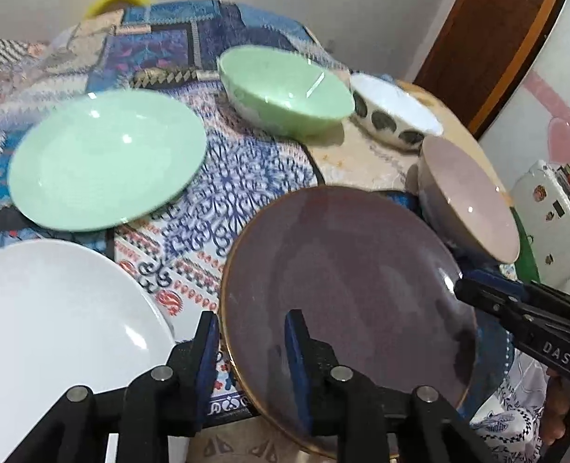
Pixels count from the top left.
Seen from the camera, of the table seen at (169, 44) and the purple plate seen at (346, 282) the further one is the table.
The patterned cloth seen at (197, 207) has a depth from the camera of 0.195m.
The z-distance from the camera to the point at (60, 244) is 0.140m.
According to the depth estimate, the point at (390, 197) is 0.249m from the camera.
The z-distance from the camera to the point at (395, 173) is 0.271m.
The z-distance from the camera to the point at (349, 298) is 0.165m.
